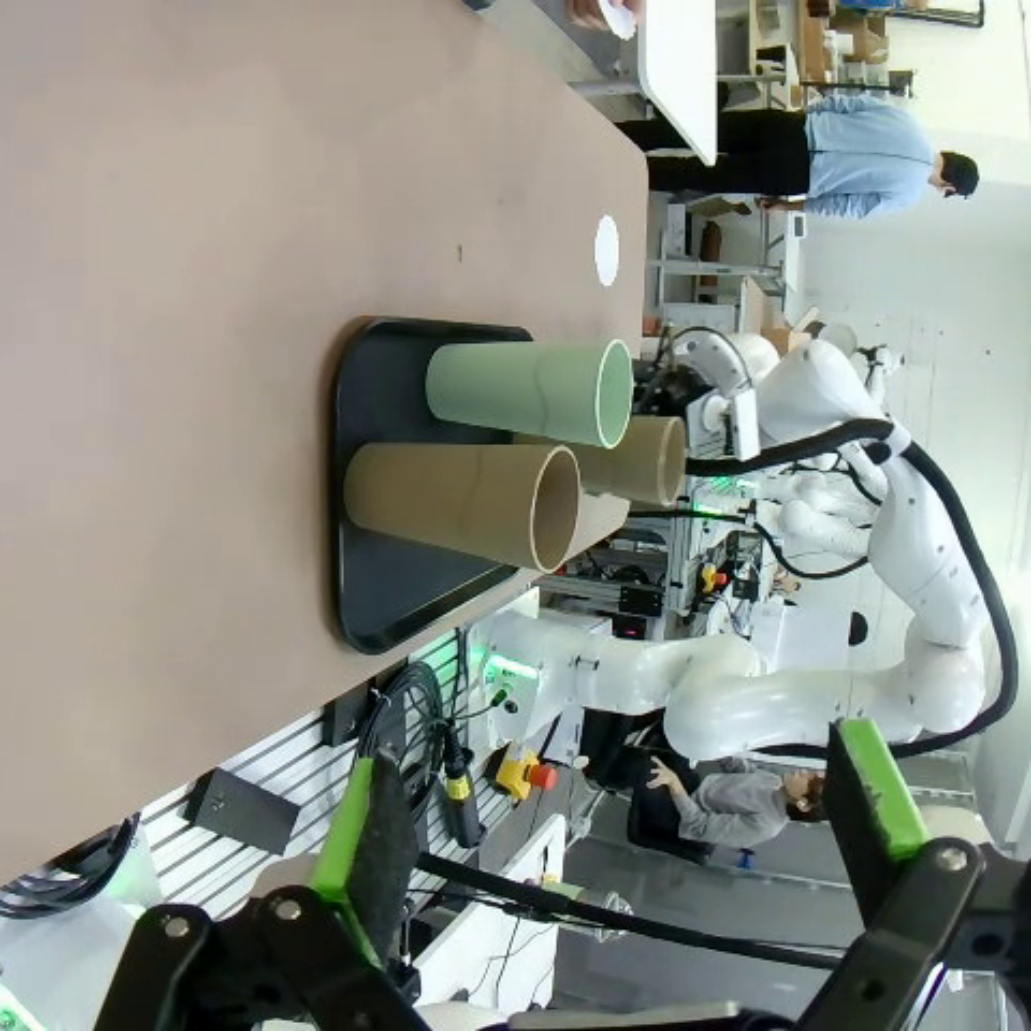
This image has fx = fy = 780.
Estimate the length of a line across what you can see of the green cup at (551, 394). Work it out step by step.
True size: about 17.2 cm
Edge pixels: (426, 394), (630, 394)
Size in pixels = 630 - 426 = 204 px
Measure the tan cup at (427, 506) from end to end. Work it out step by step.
True size: about 17.0 cm
Edge pixels: (346, 505), (578, 508)
Size in pixels = sqrt((578 - 346)^2 + (508 - 505)^2) = 232 px
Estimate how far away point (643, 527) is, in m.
2.757
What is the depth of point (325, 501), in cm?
54.3
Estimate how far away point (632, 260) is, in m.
1.113
